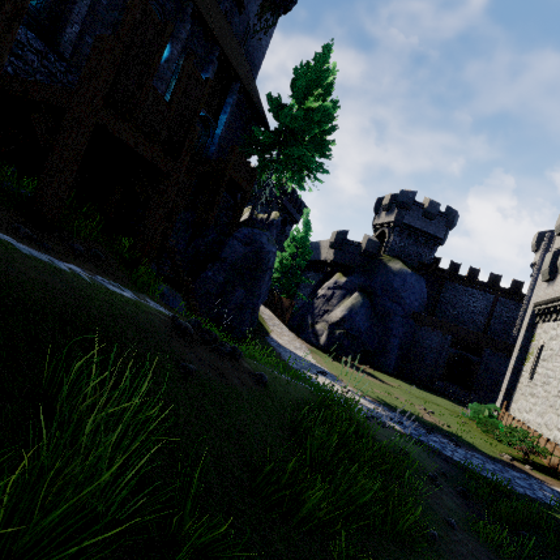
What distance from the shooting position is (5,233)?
4938 millimetres

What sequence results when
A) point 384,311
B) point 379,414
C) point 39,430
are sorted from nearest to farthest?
point 39,430
point 379,414
point 384,311

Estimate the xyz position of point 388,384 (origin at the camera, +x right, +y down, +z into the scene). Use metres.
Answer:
(7.10, 6.90, 28.31)

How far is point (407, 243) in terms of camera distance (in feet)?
142

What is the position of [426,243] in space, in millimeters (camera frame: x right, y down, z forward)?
(14876, -3758, 43720)

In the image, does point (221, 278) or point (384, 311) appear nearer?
point (221, 278)

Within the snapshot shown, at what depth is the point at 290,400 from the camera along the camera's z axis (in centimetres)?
666

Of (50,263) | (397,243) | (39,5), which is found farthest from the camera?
(397,243)

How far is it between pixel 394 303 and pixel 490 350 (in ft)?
27.7

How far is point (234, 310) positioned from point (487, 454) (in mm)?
13309

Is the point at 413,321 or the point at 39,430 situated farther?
the point at 413,321

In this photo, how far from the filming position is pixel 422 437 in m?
15.6

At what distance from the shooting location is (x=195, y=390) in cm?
409

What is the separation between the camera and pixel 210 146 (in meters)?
23.6

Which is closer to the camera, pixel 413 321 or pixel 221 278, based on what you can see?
pixel 221 278

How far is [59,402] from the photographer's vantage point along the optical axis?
7.81 feet

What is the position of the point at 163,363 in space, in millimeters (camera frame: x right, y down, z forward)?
(-1111, 795, 3935)

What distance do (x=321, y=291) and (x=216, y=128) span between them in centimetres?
2141

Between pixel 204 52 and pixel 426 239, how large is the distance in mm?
30521

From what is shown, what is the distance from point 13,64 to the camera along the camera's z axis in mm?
11506

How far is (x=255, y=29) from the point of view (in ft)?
97.8

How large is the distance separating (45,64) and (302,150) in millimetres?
14520

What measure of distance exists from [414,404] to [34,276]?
24044mm
